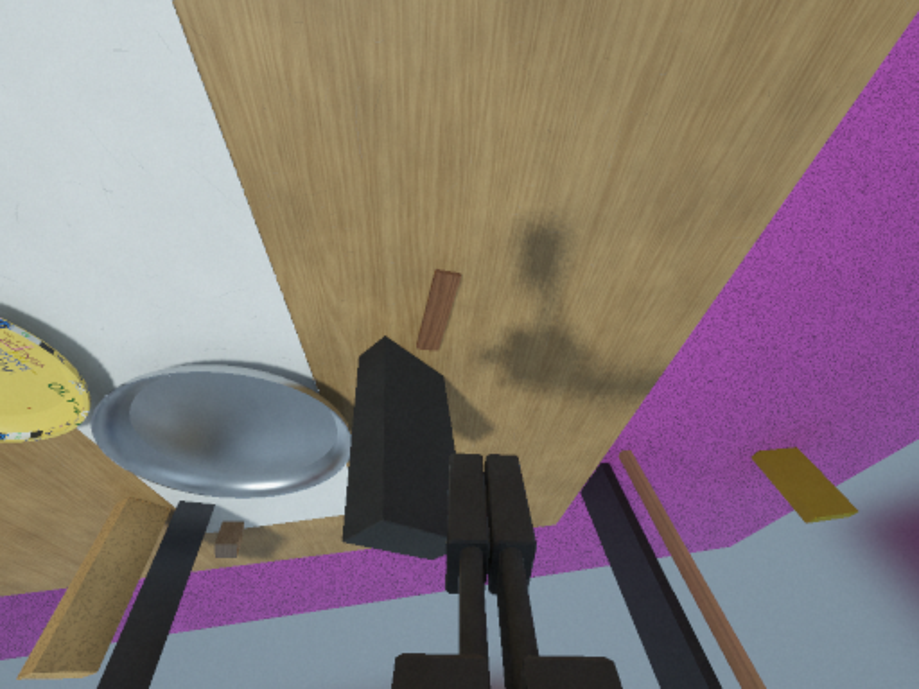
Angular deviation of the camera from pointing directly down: 43°
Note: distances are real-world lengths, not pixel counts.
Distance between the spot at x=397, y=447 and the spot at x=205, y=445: 26.5 cm
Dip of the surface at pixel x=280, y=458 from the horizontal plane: 0°
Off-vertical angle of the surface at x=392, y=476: 0°
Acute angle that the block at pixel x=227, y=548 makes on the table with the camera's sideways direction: 66°
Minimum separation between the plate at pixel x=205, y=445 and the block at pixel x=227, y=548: 12.8 cm
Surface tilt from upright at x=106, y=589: 0°
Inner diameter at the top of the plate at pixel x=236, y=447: 21.9 cm
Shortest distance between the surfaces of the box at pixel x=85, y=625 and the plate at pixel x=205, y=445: 9.8 cm
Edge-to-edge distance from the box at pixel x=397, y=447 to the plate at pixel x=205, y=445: 4.8 cm
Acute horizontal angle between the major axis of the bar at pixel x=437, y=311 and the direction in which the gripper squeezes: 76°
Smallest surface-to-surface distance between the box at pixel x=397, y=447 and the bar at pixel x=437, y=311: 1.0 cm
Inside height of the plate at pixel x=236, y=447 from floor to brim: 2.0 cm
